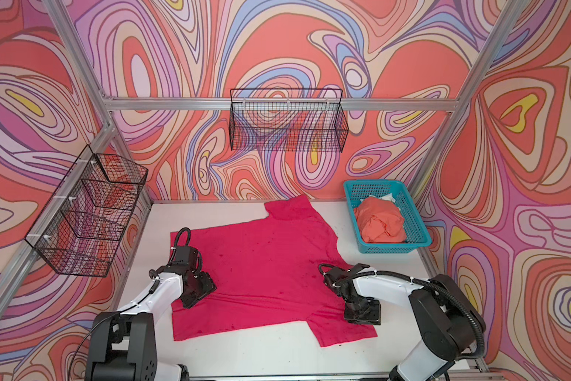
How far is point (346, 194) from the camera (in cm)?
112.8
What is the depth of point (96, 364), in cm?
43.8
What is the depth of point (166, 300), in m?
0.569
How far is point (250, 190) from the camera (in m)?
1.245
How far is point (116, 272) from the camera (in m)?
1.010
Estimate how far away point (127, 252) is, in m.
1.092
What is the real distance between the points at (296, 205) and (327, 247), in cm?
26.2
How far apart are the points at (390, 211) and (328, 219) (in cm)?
25.5
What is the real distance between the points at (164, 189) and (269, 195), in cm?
48.0
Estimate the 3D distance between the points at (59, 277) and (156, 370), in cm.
47.3
